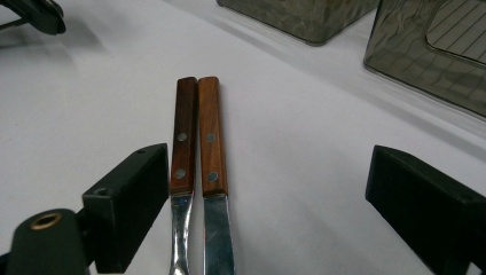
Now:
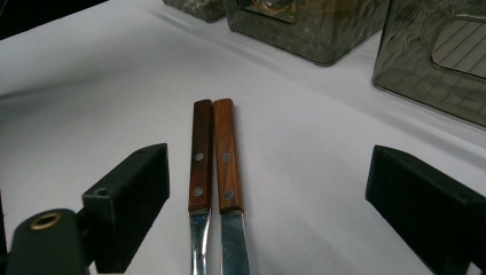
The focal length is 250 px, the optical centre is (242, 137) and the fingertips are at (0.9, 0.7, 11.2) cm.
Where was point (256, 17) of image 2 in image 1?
out of view
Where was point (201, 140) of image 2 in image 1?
[184, 119]
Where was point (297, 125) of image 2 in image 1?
[286, 106]
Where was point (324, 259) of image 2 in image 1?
[310, 243]
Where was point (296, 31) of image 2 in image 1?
[287, 7]
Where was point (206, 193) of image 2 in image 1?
[189, 175]
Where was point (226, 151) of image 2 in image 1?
[211, 131]
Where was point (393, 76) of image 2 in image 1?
[385, 57]
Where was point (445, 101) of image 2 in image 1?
[435, 85]
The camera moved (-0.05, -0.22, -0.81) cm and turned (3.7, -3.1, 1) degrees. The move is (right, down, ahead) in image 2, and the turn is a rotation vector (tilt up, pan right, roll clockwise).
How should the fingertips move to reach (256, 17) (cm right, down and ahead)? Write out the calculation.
Same point in image 1: out of view, so can't triangulate
Depth: about 25.4 cm
Right of the camera = (x - centre x) * depth / focal length = (256 - 242) * 25.4 / 250 = 1.4 cm
Down from the camera = (y - centre y) * depth / focal length = (17 - 137) * 25.4 / 250 = -12.2 cm
From the fingertips = (right, down, depth) - fingertips = (1.4, -12.2, 25.4) - (0.9, 0.7, 11.2) = (0.5, -12.9, 14.2) cm
Between the fingers? no
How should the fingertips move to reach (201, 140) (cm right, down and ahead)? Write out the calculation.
Same point in image 1: (184, 119)
Lens distortion: small
With the camera's turn undone = (184, 119) rotated by (-3.7, 3.1, -1) degrees = (198, 136)
Disparity in y = 136 - 140 = -4 px, too small to triangulate
Depth: about 17.4 cm
Right of the camera = (x - centre x) * depth / focal length = (201 - 242) * 17.4 / 250 = -2.9 cm
Down from the camera = (y - centre y) * depth / focal length = (140 - 137) * 17.4 / 250 = 0.2 cm
From the fingertips = (right, down, depth) - fingertips = (-2.9, 0.2, 17.4) - (0.9, 0.7, 11.2) = (-3.8, -0.5, 6.2) cm
Between the fingers? no
